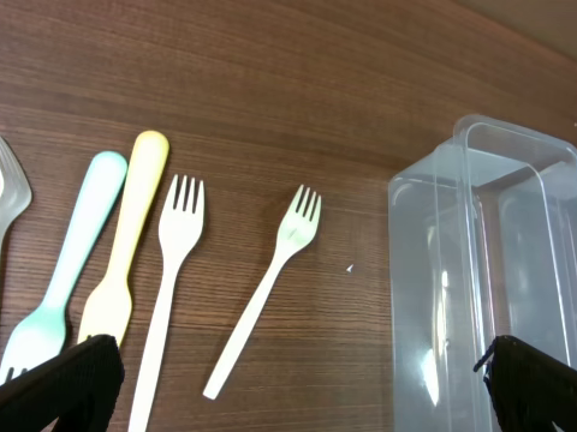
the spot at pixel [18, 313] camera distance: 22.7 cm.
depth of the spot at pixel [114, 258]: 24.3 cm.
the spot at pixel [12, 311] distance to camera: 22.7 cm.
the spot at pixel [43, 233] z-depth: 24.1 cm.
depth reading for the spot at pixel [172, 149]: 28.2 cm.
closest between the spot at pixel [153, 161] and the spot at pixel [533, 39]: The spot at pixel [153, 161].
